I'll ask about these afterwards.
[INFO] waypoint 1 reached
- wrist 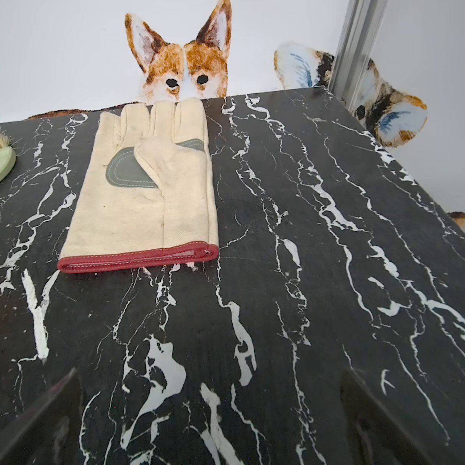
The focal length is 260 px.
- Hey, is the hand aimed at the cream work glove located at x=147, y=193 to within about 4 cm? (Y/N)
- N
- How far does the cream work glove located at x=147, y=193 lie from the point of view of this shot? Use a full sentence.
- From the lens, the cream work glove located at x=147, y=193 is about 26 cm away.
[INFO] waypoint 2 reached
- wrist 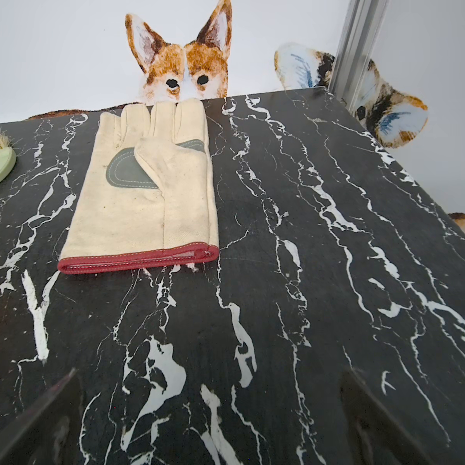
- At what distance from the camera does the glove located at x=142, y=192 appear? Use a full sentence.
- The camera sees the glove located at x=142, y=192 at a depth of 26 cm.
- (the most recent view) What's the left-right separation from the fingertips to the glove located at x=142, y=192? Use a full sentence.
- The arm's lateral step to align the jaws with the glove located at x=142, y=192 is 7 cm left.
